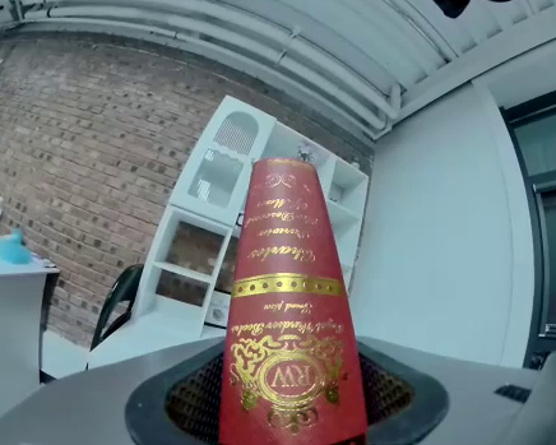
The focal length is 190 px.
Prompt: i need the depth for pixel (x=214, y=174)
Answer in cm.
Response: 88.6

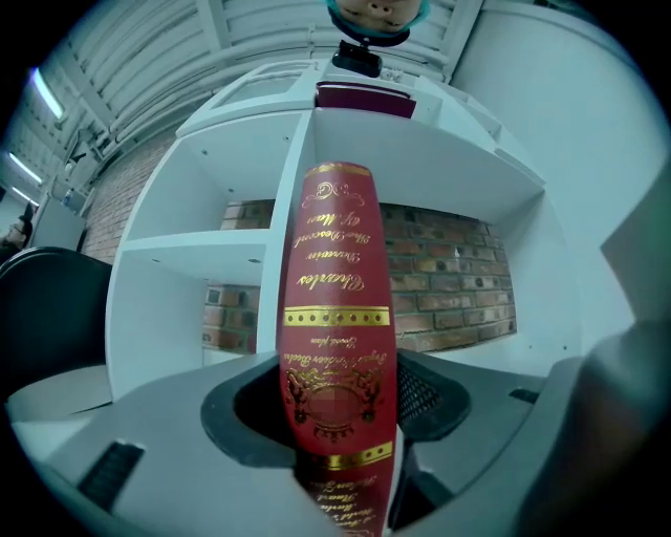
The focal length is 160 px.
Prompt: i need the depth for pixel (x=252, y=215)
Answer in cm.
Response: 49.2

